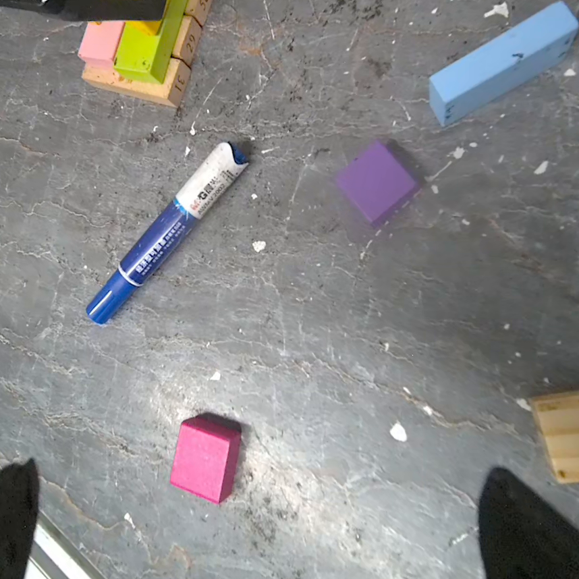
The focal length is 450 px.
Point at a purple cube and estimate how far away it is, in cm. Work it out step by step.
Location: (377, 183)
Edges: (356, 158), (398, 207)
Size in pixels = √((398 − 356)² + (207 − 158)²) = 65 px
Real size ≈ 3.1 cm
Depth = focal length × real size / size in pixels = 450 × 3.1 / 65 = 21.5 cm
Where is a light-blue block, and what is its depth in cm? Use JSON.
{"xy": [530, 48], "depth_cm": 19.6}
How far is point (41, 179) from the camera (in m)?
0.325
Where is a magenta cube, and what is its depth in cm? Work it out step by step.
Location: (206, 456)
Edges: (175, 453), (236, 464)
Size in pixels = √((236 − 175)² + (464 − 453)²) = 62 px
Real size ≈ 3.2 cm
Depth = focal length × real size / size in pixels = 450 × 3.2 / 62 = 23.2 cm
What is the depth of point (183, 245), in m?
0.273
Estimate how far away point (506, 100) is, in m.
0.222
